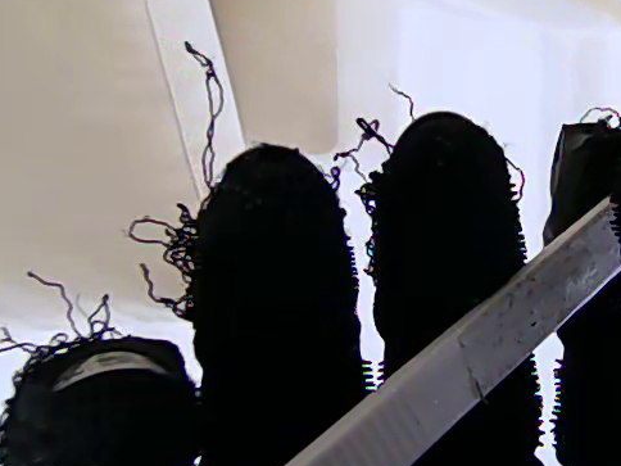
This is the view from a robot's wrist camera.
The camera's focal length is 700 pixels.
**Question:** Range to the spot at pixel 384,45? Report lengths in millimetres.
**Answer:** 477

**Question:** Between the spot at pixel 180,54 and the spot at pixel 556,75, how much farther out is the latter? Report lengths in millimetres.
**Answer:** 166

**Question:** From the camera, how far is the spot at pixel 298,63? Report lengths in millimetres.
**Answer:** 444

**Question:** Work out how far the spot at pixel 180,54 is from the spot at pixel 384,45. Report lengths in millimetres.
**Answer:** 141

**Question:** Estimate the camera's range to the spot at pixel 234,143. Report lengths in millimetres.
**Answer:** 420

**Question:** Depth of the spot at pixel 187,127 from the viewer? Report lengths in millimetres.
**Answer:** 409

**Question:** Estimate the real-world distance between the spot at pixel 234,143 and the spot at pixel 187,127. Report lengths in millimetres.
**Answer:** 26

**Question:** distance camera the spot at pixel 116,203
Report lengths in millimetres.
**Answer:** 389

